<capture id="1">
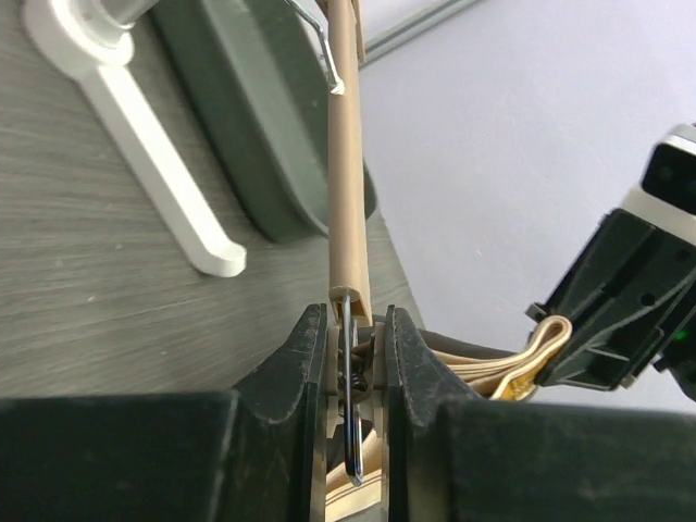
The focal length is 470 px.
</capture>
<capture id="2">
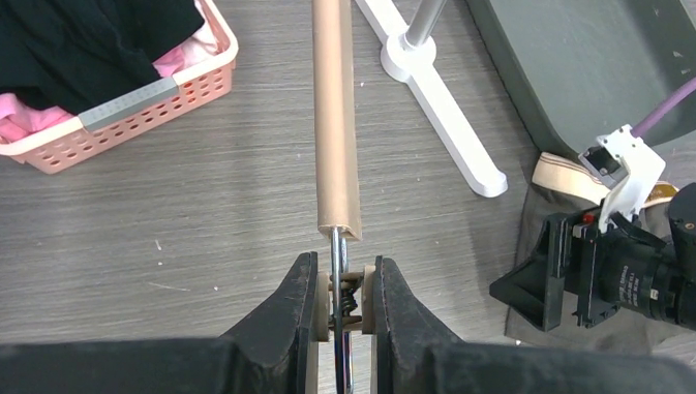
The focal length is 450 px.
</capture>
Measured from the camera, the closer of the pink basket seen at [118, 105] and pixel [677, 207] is pixel [677, 207].
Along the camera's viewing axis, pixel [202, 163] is 45 cm out.
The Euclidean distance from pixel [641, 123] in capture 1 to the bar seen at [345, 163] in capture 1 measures 76 cm.
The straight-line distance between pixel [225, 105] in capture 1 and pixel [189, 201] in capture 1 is 11 cm.
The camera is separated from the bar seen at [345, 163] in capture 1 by 17 cm.
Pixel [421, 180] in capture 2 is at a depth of 49 cm.
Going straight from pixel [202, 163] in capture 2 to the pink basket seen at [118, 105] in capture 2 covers 10 cm.
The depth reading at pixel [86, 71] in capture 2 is 38 cm.
